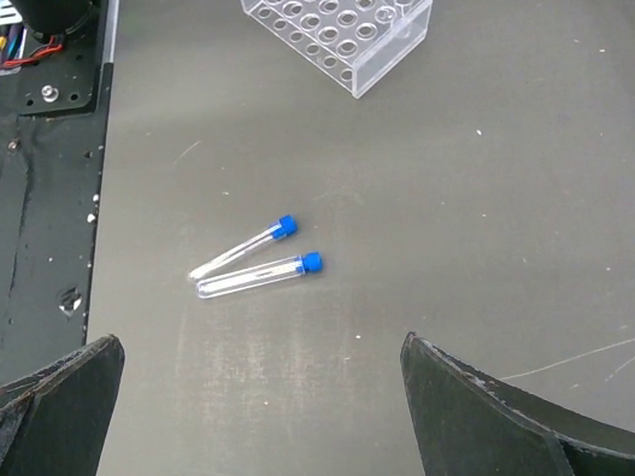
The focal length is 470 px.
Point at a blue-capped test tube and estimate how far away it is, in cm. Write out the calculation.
Pixel: (286, 225)
Endpoints: (190, 274), (294, 221)
Apparent size = √((294 − 190)² + (274 − 221)²) = 117 px
True size ≈ 8.2 cm
Distance = focal length × true size ÷ apparent size = 470 × 8.2 ÷ 117 = 32.9 cm
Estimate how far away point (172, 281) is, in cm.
33.7
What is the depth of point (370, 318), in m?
0.308
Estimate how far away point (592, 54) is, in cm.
33.2
